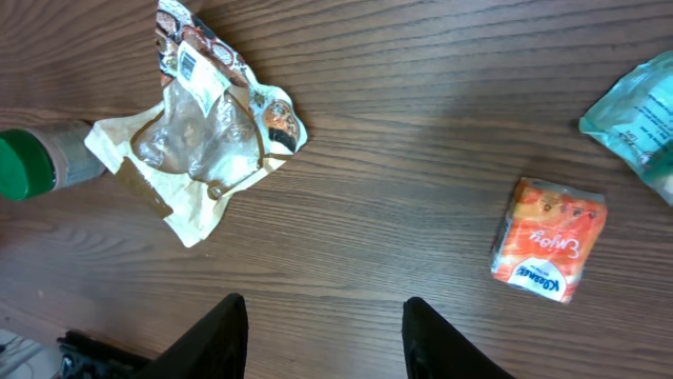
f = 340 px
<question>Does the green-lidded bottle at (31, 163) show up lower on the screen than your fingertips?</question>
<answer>No.</answer>
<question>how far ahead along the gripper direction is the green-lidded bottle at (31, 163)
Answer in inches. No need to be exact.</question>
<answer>Around 9 in.</answer>
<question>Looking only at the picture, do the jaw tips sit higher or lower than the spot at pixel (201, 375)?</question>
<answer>Higher.</answer>
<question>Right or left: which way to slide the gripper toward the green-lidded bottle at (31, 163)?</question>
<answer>Left.</answer>
